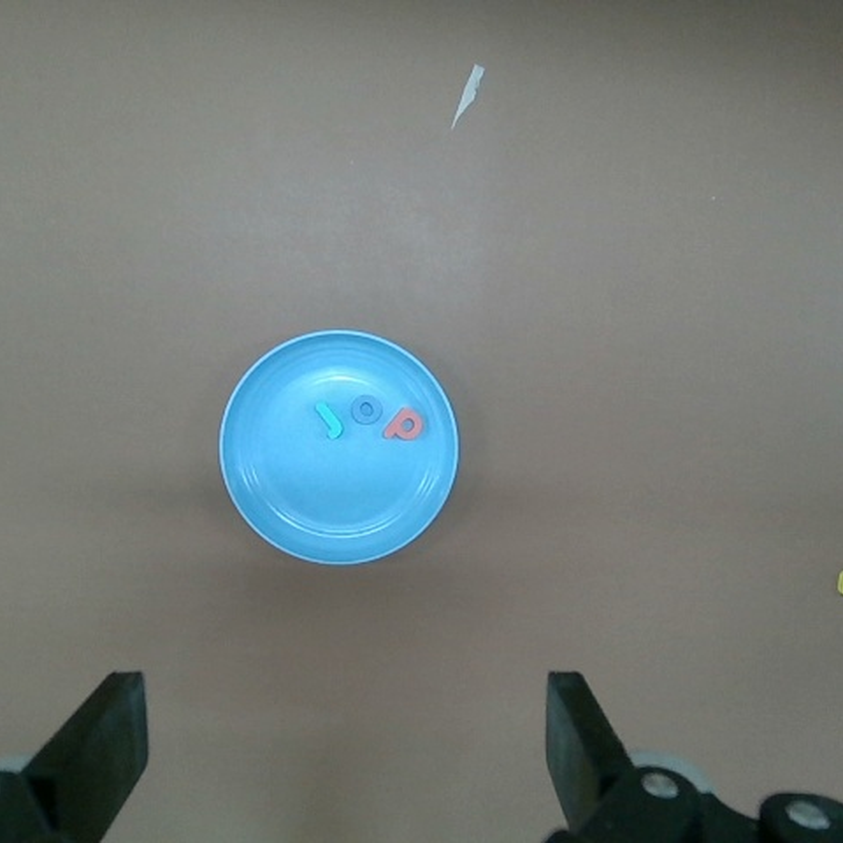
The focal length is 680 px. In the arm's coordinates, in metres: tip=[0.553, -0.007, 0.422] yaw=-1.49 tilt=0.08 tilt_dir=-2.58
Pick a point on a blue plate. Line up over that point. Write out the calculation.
Blue plate: at (336, 501)
Going straight down, the gripper lands at: (360, 422)
Error right in the image ≈ -0.023 m
Error up in the image ≈ -0.067 m
Image right, in the arm's axes = (cos(yaw), sin(yaw)) = (cos(-1.49), sin(-1.49)) = (0.081, -0.997)
Image up, in the arm's axes = (-sin(yaw), cos(yaw)) = (0.997, 0.081)
Move = error right × image right + error up × image up = -0.023 × (0.081, -0.997) + (-0.067) × (0.997, 0.081) = (-0.069, 0.018) m
Goal = tip + move = (0.553, -0.007) + (-0.069, 0.018) = (0.484, 0.011) m
Length of the move = √((-0.069)² + 0.018²) = 0.071 m
Lined up already (within 0.02 m)? 0.071 ≥ 0.02, so no
